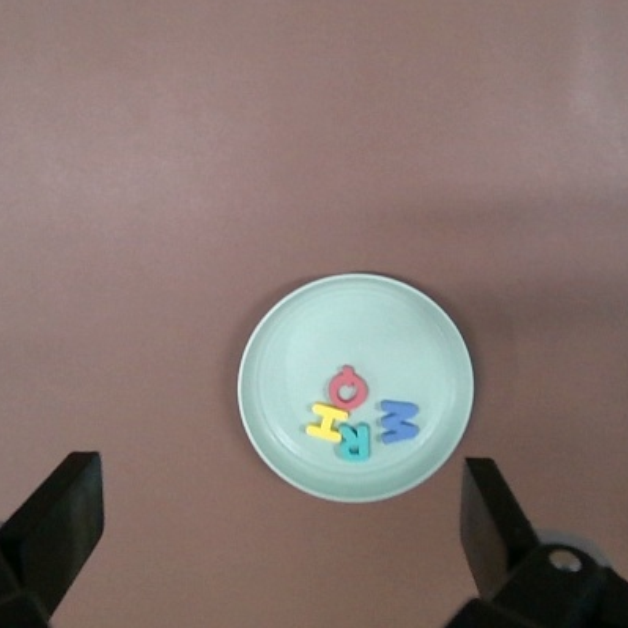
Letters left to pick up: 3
Would the hand remain short of the mint plate at [350, 323] following a 30 centimetres forward move along its axis? (yes/no)
Yes.

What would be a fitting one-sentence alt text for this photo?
Four colourful letter shapes lie on a pale green plate on a brown surface, with dark gripper fingers at the lower corners.

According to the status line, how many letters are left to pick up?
3 letters

Need the left-right offset of the mint plate at [350, 323] wrt the fingertips.
Right: 3.3 centimetres.

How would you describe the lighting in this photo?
The lighting is soft and fairly dim, with faint shadows and a gentle sheen on the surface.

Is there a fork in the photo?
No, there isn't.

